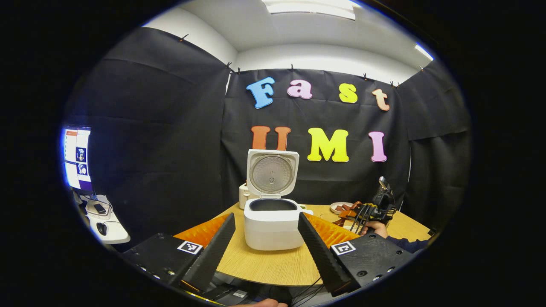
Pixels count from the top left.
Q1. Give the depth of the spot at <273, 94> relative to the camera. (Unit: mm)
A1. 1066 mm.

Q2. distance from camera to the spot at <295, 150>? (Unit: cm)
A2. 104.3 cm.

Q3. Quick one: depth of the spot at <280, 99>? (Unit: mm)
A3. 1063 mm.

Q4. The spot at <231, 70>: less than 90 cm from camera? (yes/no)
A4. No.

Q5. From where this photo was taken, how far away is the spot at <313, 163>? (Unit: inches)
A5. 39.8 in.

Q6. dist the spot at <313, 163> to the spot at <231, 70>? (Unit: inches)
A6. 50.2 in.

